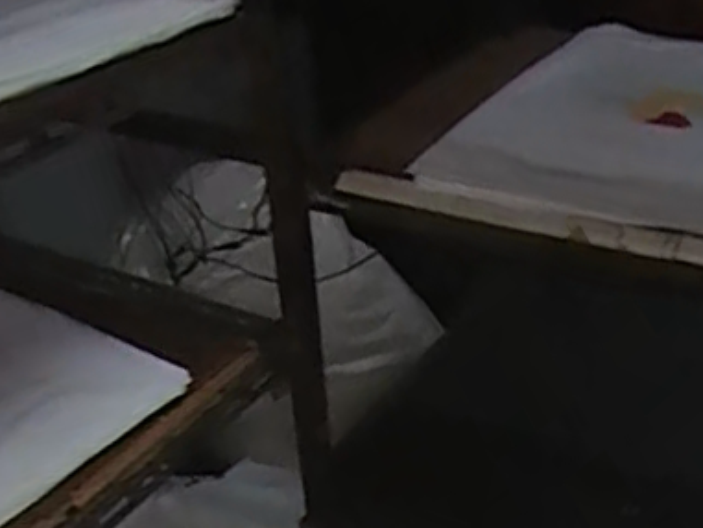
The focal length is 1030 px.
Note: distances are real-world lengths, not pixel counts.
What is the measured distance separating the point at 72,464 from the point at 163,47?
1.124 ft

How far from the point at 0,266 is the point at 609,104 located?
661mm

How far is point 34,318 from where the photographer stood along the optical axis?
40.27 inches

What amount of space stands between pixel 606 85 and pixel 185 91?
397 millimetres

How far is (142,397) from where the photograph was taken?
2.974 feet

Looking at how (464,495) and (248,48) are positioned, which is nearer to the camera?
(248,48)

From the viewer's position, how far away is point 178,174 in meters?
1.35

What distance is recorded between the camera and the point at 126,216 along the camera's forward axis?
1393 millimetres

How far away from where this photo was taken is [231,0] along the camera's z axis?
817 millimetres

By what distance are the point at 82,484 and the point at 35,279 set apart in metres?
0.36

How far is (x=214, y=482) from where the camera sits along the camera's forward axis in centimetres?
149.4

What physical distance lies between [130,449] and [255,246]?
1.534 feet

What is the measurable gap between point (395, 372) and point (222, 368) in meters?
0.59

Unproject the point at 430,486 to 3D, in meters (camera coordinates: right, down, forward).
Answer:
(0.095, 0.266, 1.229)

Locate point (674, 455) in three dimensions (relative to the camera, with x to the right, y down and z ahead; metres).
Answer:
(0.393, 0.233, 1.234)

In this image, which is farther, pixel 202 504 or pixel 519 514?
pixel 202 504

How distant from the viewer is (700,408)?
1.22m

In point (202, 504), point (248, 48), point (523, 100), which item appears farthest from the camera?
point (202, 504)

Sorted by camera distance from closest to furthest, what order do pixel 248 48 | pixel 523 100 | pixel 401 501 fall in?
pixel 248 48, pixel 523 100, pixel 401 501

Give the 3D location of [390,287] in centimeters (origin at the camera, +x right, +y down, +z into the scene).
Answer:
(5.5, 3.3, 146.9)

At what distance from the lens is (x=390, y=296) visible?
1480 mm

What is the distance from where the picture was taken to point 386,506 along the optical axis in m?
1.15
